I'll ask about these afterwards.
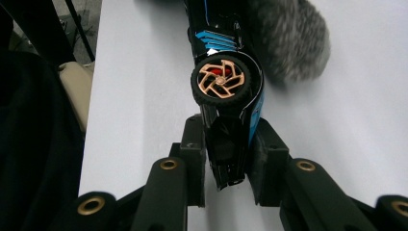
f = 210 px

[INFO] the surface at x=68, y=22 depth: 1145 millimetres
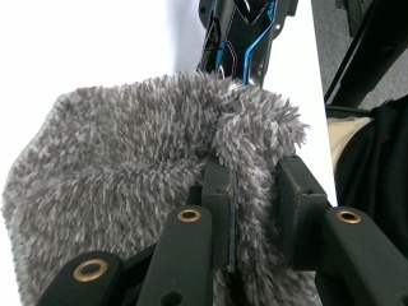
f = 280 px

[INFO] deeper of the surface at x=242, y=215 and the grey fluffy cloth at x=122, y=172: The grey fluffy cloth at x=122, y=172
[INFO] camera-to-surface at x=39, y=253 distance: 100 millimetres
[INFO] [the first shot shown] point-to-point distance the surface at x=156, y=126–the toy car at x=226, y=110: 81 millimetres
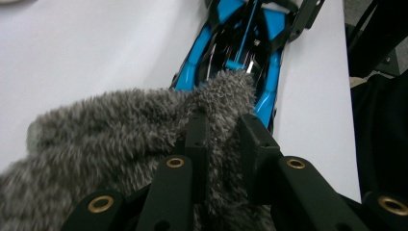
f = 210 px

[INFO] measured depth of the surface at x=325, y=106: 164 millimetres
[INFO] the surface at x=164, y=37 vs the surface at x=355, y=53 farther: The surface at x=355, y=53
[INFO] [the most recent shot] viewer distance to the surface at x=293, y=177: 63 millimetres
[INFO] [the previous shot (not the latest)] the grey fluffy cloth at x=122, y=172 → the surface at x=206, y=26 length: 104 millimetres
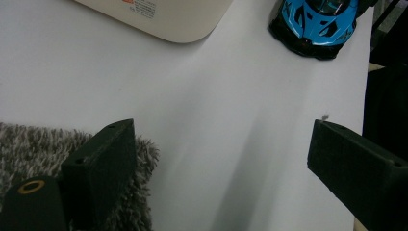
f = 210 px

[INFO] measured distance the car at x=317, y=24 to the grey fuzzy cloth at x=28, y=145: 223 millimetres
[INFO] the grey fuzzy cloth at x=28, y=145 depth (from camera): 111 millimetres
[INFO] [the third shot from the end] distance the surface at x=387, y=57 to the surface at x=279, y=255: 412 millimetres
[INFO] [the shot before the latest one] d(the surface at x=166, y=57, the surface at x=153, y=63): 12 millimetres
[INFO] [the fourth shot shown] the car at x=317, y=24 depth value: 178 millimetres
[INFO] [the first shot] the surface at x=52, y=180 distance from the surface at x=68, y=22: 1264 millimetres
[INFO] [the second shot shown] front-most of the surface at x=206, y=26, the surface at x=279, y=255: The surface at x=279, y=255
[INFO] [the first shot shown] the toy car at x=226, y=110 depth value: 72 millimetres
